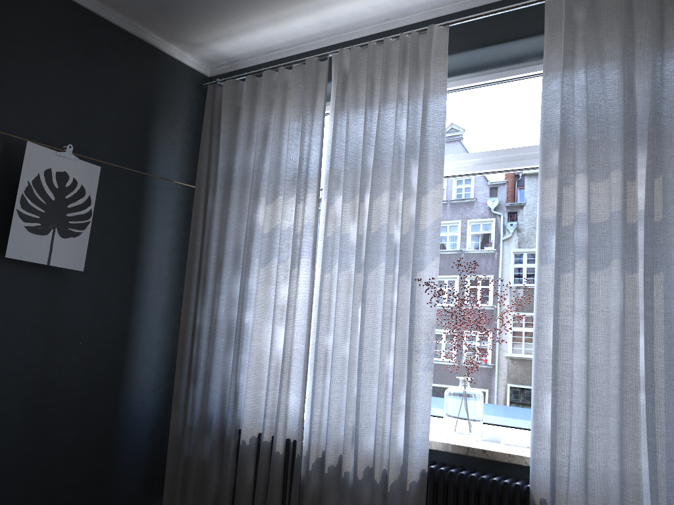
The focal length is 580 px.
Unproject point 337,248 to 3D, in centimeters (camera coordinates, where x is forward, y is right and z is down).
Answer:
(294, 0, -7)

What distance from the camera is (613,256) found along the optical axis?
223 cm

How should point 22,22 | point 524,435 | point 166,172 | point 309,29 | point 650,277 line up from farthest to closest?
point 166,172, point 309,29, point 22,22, point 524,435, point 650,277

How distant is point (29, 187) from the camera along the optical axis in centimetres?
280

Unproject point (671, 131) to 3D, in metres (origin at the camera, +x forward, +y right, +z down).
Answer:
(2.18, 1.25, -0.49)

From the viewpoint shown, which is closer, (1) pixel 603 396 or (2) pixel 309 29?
(1) pixel 603 396

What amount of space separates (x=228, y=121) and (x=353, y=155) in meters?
0.97

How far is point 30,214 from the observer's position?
2.80 meters

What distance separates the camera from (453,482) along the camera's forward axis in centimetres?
246

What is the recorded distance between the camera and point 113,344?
10.8ft

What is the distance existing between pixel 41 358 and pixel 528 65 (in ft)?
9.37

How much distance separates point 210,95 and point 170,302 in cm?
131

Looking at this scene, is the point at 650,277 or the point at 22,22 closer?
the point at 650,277

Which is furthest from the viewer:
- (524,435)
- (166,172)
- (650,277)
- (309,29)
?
(166,172)

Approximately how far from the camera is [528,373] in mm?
2708

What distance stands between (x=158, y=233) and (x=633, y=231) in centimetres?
260

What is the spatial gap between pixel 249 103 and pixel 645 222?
7.30 ft

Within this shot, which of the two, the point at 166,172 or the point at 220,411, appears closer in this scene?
the point at 220,411

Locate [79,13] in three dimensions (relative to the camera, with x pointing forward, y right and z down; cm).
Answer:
(314, -139, -134)

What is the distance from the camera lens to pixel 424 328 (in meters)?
2.60

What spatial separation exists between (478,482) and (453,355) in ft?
2.19

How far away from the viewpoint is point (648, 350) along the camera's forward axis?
2.07 metres

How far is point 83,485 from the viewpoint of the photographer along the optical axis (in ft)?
10.3
